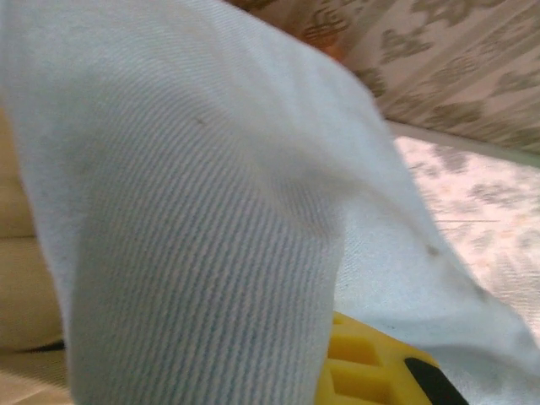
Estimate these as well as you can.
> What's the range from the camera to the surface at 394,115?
40.0 cm
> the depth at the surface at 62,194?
7.4 cm
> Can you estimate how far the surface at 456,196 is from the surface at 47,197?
42.8 cm
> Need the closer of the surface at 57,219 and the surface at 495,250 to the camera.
the surface at 57,219
